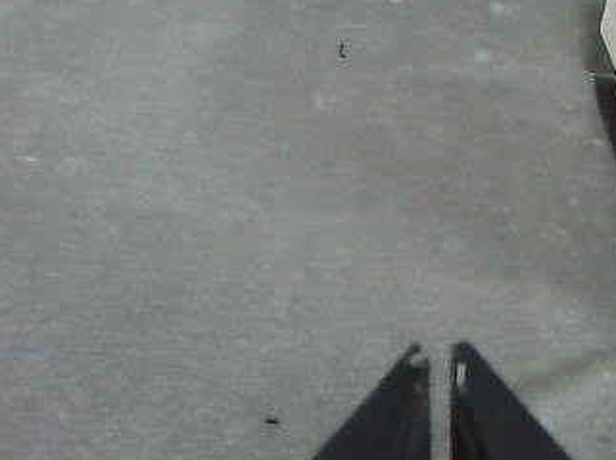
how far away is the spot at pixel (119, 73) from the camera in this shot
17.0 inches.
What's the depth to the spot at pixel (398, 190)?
14.4 inches.
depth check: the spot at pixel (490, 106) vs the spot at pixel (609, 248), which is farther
The spot at pixel (490, 106).
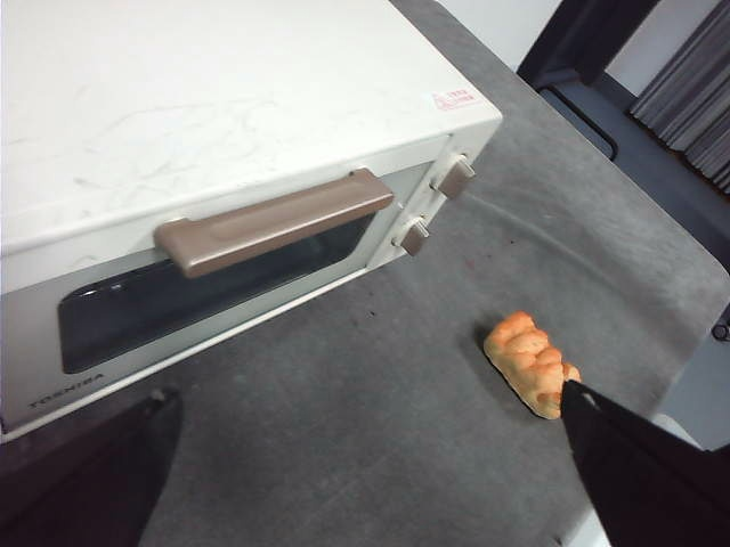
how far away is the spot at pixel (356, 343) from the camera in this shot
18.7 inches.
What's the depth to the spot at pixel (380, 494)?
15.7 inches.
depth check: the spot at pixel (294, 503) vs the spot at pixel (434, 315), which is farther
The spot at pixel (434, 315).
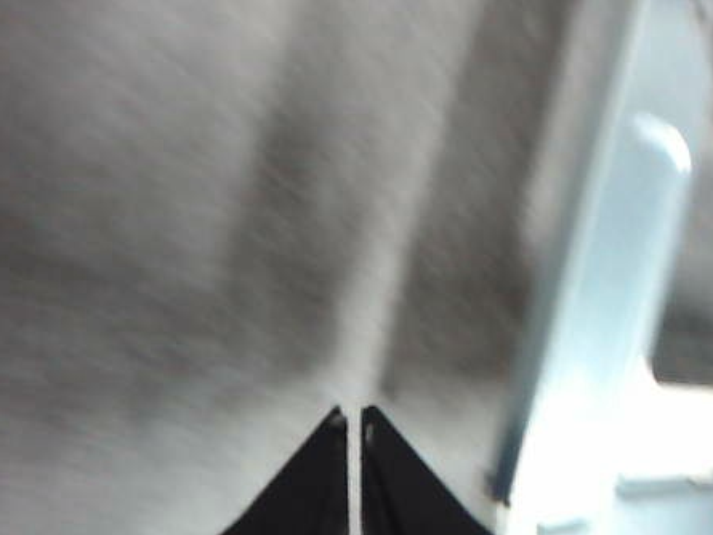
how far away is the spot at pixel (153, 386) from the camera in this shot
4.8 inches.
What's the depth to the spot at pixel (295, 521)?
3.3 inches.
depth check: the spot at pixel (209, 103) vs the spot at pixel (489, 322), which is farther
The spot at pixel (489, 322).
